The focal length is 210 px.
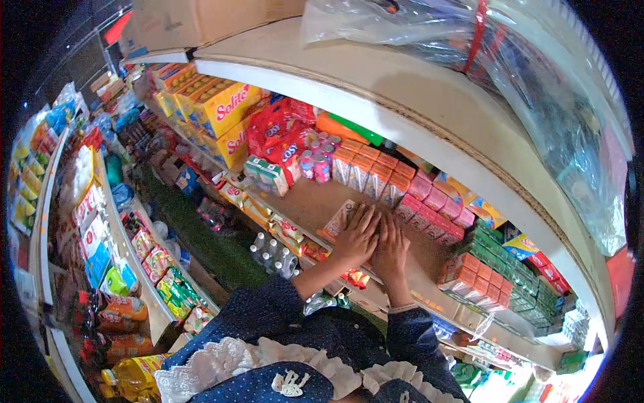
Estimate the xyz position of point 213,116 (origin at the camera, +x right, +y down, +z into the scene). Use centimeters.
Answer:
(-29.5, -24.1, 45.7)

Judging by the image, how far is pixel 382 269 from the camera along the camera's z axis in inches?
17.30

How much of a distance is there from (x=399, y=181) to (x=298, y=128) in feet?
1.043

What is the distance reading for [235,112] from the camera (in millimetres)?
508

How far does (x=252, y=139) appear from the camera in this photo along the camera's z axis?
58.1cm

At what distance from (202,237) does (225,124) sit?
1.174 metres

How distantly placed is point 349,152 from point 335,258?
26.8 centimetres

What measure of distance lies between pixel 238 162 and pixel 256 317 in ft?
2.224

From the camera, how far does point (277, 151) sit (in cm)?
53.0

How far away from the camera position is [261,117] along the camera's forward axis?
22.13 inches

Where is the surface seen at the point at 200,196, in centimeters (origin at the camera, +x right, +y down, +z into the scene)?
(-97.1, -8.3, 140.5)

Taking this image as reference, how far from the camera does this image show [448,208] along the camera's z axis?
0.466 m

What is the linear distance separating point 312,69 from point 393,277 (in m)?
0.414

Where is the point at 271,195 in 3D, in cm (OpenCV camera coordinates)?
(-15.8, -3.7, 61.0)

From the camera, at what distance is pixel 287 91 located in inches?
7.89

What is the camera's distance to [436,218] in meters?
0.482

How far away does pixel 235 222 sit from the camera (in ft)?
4.628
